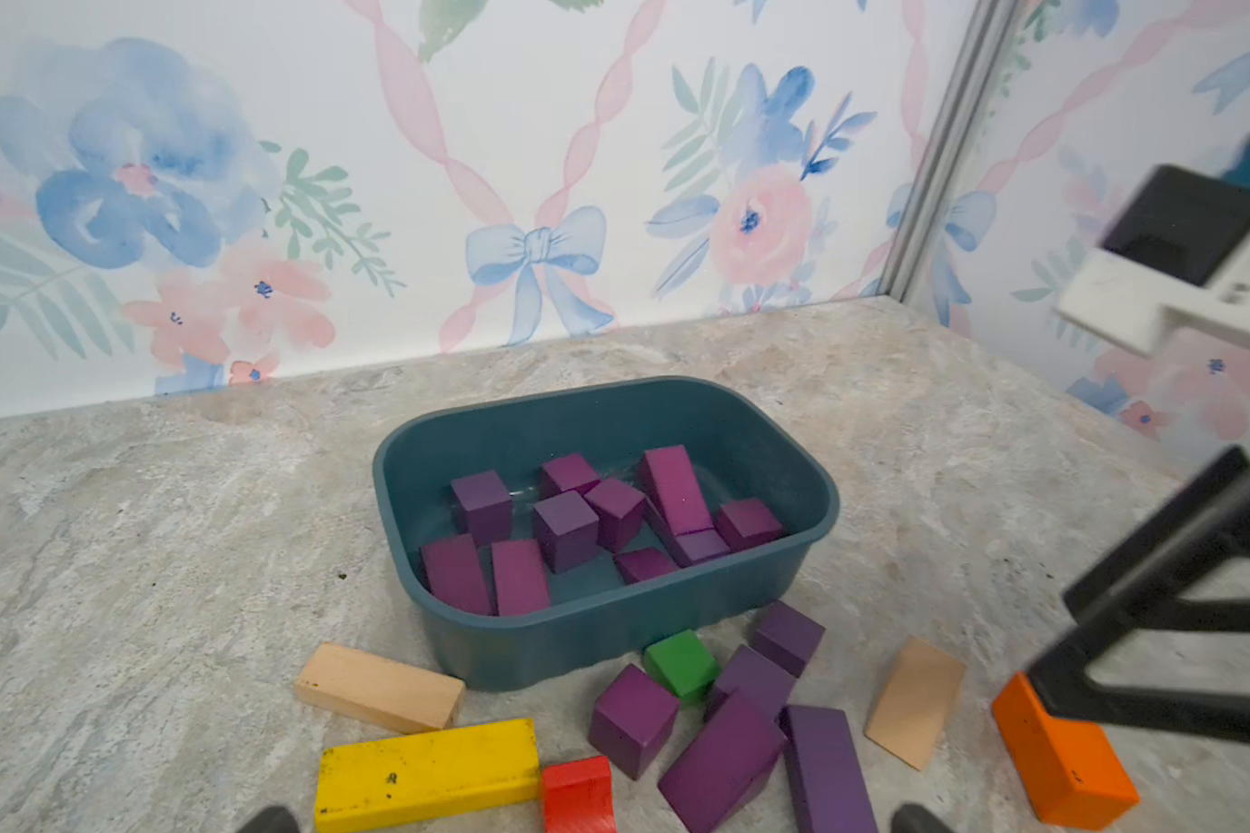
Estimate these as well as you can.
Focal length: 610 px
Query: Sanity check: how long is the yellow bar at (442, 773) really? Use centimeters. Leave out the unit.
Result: 8.9
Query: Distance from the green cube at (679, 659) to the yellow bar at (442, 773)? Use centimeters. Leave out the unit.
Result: 12.2
